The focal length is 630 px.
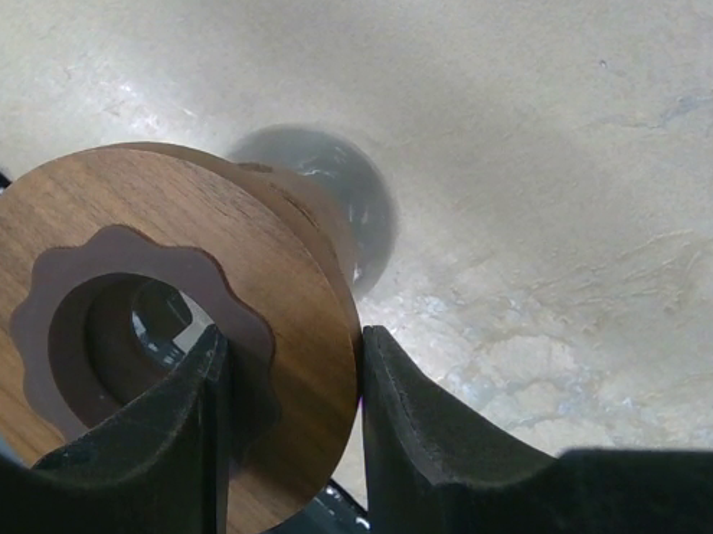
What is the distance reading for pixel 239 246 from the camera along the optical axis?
0.417 feet

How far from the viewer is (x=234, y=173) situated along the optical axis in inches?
5.08

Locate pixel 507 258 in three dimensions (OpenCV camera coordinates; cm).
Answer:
(6.7, -0.4, 28.5)

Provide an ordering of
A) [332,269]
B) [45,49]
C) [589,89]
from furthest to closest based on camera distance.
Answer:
[45,49] → [589,89] → [332,269]

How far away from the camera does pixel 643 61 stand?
0.850 ft

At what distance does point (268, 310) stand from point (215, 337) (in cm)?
1.2

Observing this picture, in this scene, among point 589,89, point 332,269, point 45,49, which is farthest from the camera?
point 45,49

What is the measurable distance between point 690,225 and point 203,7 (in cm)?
22.9

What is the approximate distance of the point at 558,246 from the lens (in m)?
0.282

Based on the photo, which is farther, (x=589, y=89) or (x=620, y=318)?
(x=620, y=318)

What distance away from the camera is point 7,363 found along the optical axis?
0.145m

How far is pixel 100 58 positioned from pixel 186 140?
0.056 metres

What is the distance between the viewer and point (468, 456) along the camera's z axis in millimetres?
75

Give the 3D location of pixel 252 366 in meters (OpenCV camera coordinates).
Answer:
(-0.023, 0.021, 0.133)

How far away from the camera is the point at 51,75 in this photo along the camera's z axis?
28.8 centimetres

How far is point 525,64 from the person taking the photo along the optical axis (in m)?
0.264

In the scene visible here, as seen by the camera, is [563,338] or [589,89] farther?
[563,338]

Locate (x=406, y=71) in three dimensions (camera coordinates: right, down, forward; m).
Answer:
(0.021, -0.084, 0.270)

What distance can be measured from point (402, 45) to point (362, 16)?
21 mm

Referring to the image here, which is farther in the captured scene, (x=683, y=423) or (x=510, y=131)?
(x=683, y=423)

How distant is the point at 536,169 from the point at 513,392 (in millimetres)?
104

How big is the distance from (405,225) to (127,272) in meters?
0.170

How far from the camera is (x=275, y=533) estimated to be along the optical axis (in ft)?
1.088
